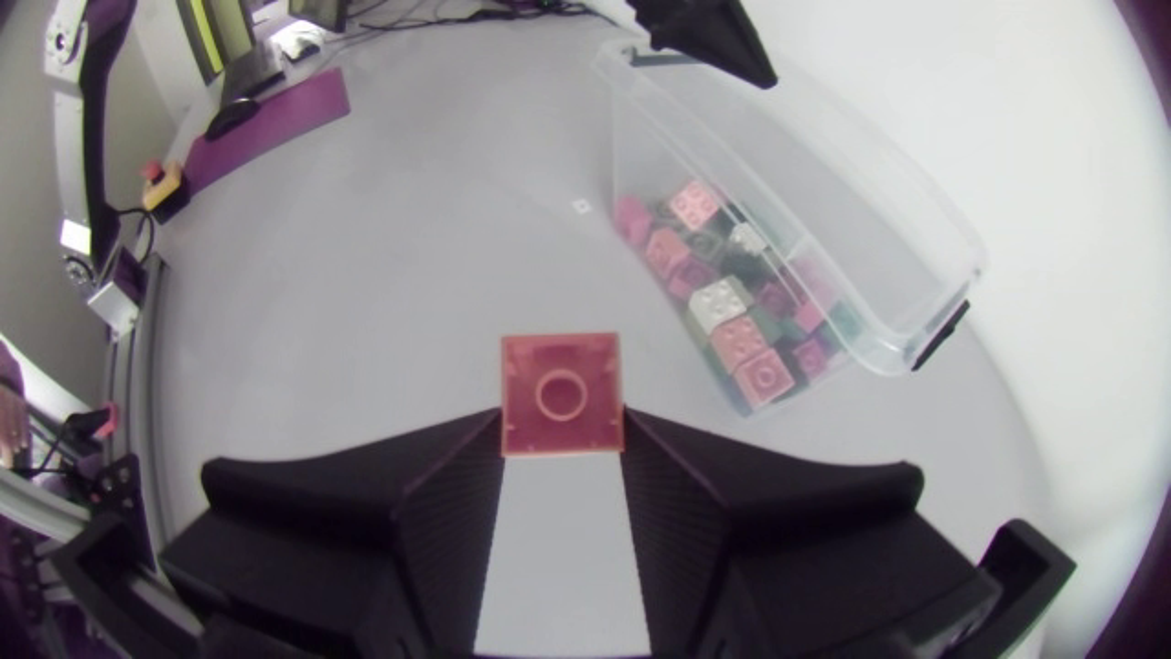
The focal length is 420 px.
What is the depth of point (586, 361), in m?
0.103
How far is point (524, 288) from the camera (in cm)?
35.6
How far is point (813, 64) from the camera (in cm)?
43.8
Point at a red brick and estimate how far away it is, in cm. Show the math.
Position in the image: (562, 388)
Opposite edges: (559, 336), (563, 453)
Size in pixels = √((563 - 559)² + (453 - 336)²) = 117 px
Physical size ≈ 2.9 cm
Distance from the camera = focal length × physical size / size in pixels = 420 × 2.9 / 117 = 10.4 cm
